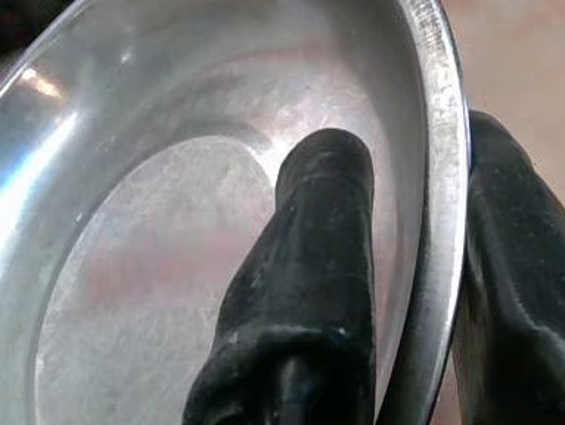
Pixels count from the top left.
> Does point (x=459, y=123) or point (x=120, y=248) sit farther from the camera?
Point (x=120, y=248)
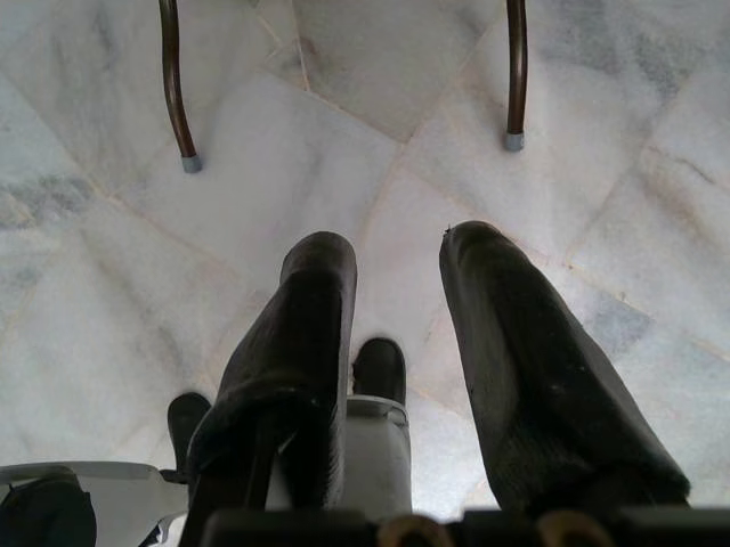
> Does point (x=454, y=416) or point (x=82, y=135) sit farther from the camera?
Point (x=82, y=135)
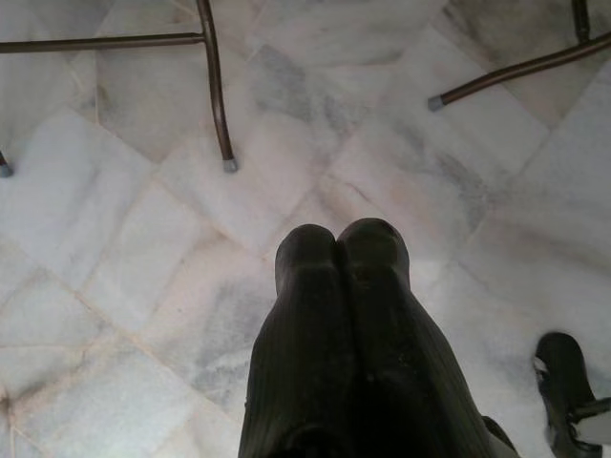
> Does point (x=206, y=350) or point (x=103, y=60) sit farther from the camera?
Point (x=103, y=60)
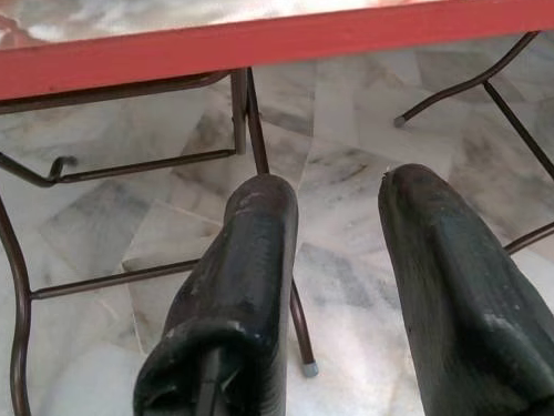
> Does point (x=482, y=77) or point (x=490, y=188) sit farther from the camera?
Point (x=482, y=77)
